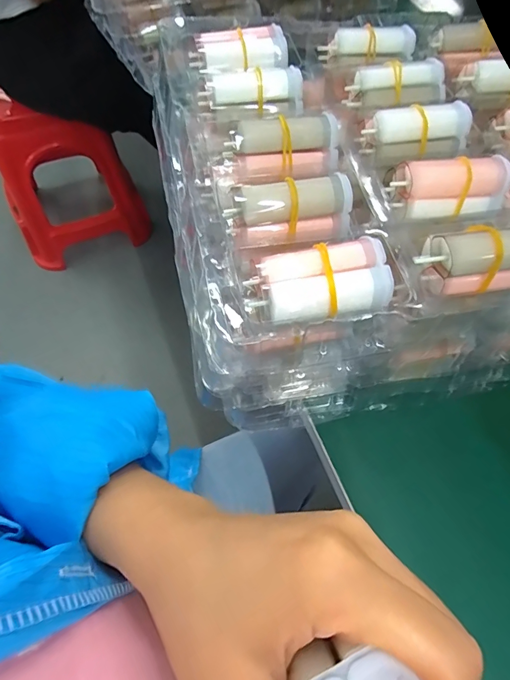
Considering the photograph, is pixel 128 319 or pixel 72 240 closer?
pixel 72 240

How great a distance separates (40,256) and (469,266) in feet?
3.786

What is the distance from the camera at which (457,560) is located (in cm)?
55.1

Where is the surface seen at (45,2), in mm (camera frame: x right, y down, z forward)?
(-344, -555, 650)

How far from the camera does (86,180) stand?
1.242 meters

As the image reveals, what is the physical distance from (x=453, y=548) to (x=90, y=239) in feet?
3.537

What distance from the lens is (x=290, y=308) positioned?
0.189 meters

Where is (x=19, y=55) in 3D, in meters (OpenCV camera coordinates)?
(-0.424, -0.511, 0.711)

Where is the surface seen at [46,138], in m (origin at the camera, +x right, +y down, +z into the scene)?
(-0.447, -0.432, 0.846)

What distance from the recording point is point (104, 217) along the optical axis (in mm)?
1056

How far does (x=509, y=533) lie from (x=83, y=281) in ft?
3.833

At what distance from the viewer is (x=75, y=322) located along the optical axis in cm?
120.9

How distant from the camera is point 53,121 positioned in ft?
2.688

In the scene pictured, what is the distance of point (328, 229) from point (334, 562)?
0.170m

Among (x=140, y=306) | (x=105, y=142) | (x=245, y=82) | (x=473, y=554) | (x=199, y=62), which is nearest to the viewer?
(x=245, y=82)

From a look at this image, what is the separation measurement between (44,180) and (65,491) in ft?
4.258

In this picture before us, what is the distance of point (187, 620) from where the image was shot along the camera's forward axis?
13.0cm

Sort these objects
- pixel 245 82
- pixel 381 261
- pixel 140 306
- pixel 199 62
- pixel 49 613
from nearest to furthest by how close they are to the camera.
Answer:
pixel 49 613, pixel 381 261, pixel 245 82, pixel 199 62, pixel 140 306

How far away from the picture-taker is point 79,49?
71.8 cm

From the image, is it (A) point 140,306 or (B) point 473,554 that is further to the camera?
(A) point 140,306

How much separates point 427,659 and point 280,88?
30.2 cm

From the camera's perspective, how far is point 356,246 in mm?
196

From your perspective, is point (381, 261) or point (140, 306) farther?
point (140, 306)
